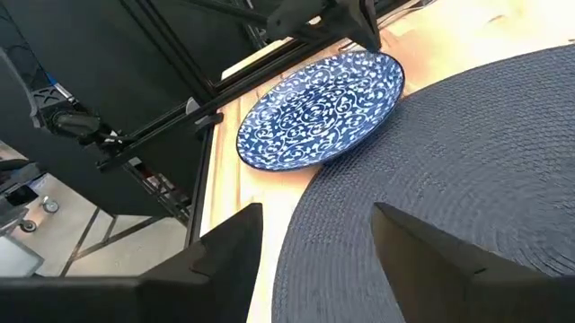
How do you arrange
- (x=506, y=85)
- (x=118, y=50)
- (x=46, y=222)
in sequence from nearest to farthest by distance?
1. (x=506, y=85)
2. (x=118, y=50)
3. (x=46, y=222)

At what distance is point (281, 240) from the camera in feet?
0.85

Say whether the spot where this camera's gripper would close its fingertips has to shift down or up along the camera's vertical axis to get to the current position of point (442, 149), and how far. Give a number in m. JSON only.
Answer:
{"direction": "up", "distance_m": 0.030}

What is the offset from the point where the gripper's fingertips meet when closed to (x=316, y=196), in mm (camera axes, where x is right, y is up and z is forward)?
(16, -13, 166)

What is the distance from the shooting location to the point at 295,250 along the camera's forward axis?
0.24 metres

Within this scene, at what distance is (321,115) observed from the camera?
1.139ft

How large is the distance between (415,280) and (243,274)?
0.04m

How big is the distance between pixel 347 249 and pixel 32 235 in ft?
11.46

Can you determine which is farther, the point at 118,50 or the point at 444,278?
the point at 118,50

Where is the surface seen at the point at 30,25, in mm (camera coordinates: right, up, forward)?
(-937, 499, 1046)

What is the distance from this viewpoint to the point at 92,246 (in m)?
2.06

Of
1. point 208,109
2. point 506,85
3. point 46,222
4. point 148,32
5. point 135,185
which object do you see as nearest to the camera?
point 506,85

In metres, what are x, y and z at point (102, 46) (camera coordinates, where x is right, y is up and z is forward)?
(-0.701, 0.442, 1.088)

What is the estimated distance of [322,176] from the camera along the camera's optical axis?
28.9 cm

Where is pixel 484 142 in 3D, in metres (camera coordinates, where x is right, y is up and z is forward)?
(0.155, 0.016, 0.228)

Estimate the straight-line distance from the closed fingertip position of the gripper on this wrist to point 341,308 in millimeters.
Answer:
119

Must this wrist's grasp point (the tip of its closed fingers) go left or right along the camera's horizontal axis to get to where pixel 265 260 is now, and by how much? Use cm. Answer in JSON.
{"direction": "left", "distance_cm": 3.0}

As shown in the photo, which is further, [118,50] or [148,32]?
[118,50]

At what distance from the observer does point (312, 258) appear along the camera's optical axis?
0.23 m

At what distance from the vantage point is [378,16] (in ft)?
1.57

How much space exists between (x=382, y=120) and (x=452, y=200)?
0.09 meters

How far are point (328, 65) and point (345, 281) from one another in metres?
0.30

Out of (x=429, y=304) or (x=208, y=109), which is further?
(x=208, y=109)

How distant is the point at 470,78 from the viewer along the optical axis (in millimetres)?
283

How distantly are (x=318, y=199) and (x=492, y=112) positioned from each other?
0.17m

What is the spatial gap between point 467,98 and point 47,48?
1416 millimetres

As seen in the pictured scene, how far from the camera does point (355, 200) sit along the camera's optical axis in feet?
0.82
